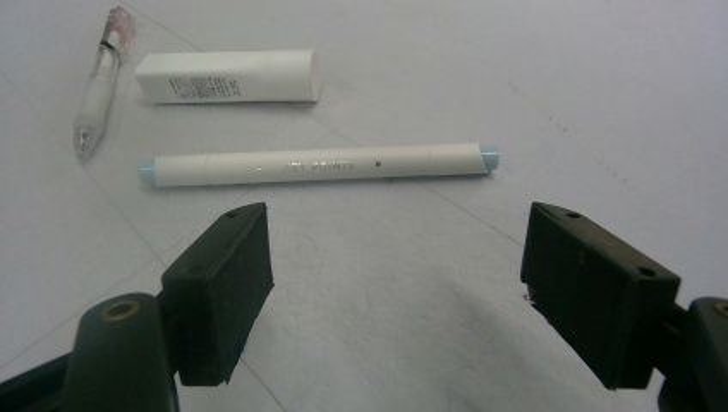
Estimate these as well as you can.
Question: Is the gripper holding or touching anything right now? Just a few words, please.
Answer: No, nothing

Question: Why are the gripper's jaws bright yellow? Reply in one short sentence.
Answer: The gripper's jaws are actually black, not yellow.

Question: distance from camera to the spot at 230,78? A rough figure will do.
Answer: The spot at 230,78 sits about 178 millimetres away.

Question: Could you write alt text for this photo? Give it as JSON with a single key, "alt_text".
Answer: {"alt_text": "Black gripper jaws open over a white surface with a pen, a small white box-like item and a long white stick with light blue ends."}

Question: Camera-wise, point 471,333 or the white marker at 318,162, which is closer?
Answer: I'd say point 471,333.

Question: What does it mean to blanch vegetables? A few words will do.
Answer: Briefly boiling, then chilling them

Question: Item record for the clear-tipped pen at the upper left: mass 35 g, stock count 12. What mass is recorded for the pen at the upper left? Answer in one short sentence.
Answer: The pen's recorded mass is 35 g.

